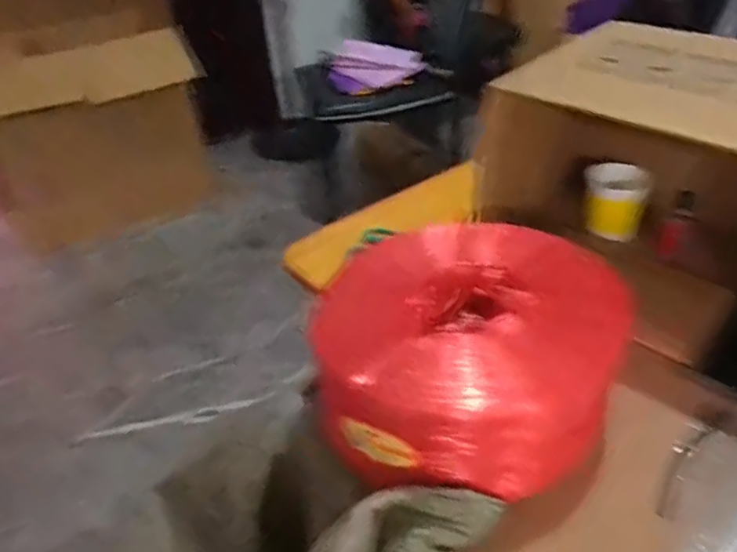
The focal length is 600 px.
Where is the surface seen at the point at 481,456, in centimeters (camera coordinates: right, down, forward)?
(9.6, 15.3, 50.7)

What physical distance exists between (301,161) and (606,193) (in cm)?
180.6

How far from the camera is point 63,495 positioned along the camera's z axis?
5.099 ft

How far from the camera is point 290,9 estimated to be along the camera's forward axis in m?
2.663

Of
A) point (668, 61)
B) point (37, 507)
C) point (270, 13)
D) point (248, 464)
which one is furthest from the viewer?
point (270, 13)

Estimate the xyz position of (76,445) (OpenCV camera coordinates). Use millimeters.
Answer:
(-764, 444, 1568)

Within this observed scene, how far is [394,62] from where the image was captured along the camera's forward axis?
222.3 cm

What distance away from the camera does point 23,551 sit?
1.360 m

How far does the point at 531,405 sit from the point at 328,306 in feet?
0.756

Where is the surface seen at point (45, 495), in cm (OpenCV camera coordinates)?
(-85.7, 58.3, 158.9)

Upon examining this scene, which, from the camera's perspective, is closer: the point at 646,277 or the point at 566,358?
the point at 566,358

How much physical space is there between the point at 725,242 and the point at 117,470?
148.3 cm

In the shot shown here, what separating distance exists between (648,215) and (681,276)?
0.304 ft

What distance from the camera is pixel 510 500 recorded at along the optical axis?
51.2 centimetres

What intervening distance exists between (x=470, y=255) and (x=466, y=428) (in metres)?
0.196

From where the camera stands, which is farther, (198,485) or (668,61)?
(198,485)

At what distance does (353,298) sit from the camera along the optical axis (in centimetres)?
64.3

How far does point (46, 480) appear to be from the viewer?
5.233 feet

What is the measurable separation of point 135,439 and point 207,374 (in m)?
0.270

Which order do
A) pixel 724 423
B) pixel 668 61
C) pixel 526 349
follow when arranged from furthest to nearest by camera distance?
pixel 668 61, pixel 724 423, pixel 526 349

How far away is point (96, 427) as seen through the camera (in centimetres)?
163.8

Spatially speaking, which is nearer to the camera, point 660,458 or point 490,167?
point 660,458

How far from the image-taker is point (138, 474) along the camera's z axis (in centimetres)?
157.9
